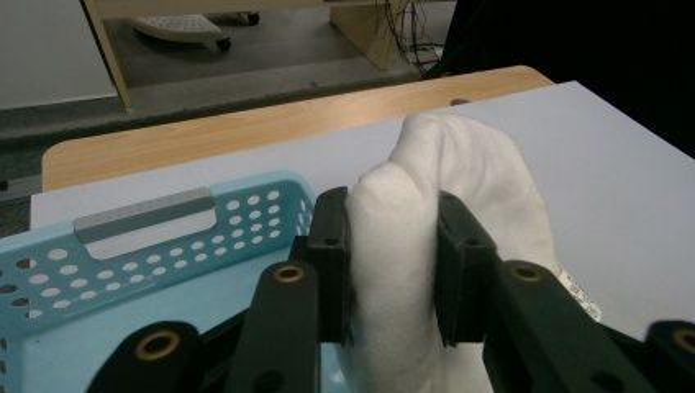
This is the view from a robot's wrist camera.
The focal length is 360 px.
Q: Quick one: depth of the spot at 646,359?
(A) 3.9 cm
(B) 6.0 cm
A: B
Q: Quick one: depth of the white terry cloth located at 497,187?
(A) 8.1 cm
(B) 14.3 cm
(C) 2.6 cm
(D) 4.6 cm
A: B
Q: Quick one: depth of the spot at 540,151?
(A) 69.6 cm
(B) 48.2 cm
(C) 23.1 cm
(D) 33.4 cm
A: B
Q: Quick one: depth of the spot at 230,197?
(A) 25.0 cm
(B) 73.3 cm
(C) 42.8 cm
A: A
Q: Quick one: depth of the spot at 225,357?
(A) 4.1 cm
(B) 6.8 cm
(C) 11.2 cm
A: B
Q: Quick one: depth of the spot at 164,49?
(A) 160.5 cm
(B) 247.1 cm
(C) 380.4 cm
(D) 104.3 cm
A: A
